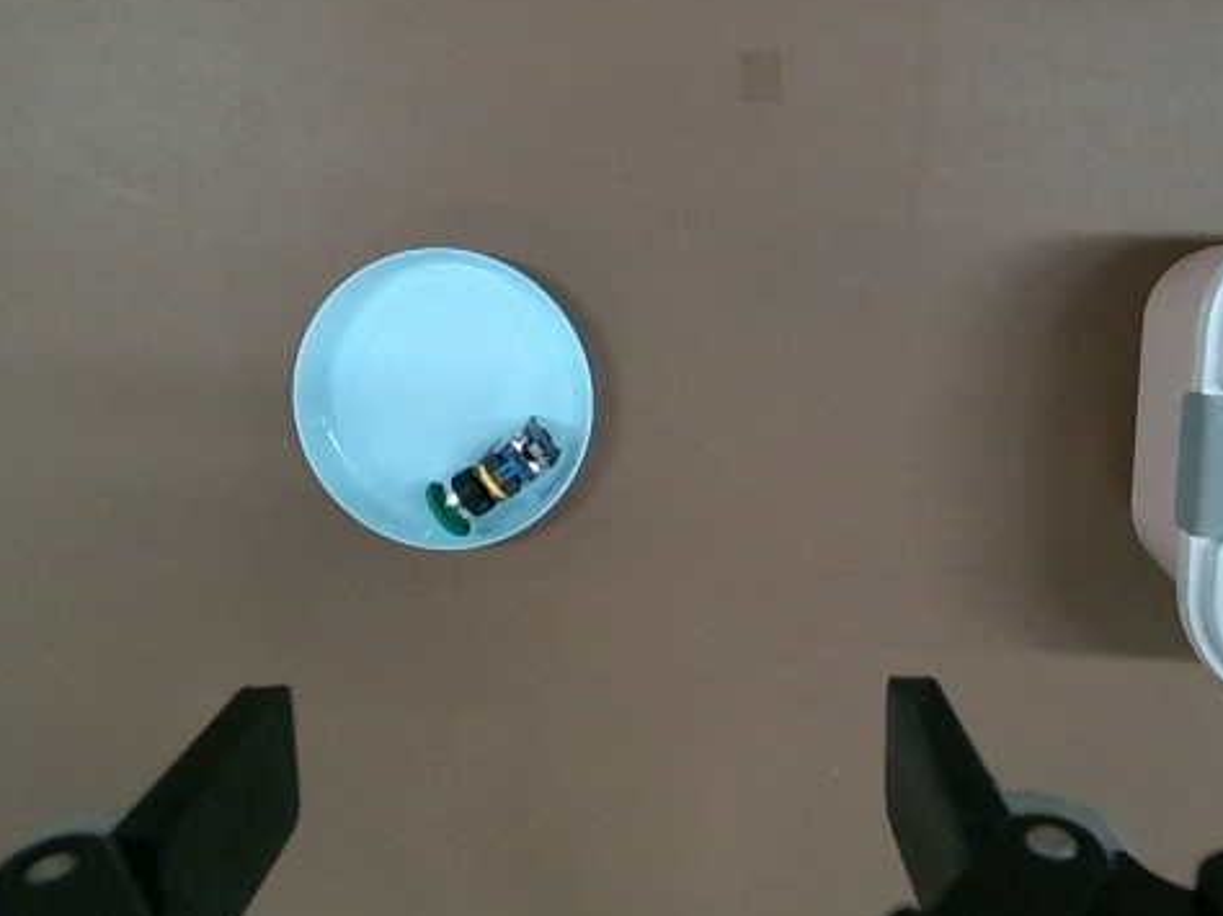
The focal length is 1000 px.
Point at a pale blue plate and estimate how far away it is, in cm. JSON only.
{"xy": [427, 362], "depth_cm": 62.1}
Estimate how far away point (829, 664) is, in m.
0.62
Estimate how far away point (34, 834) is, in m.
0.67
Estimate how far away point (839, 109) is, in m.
0.59
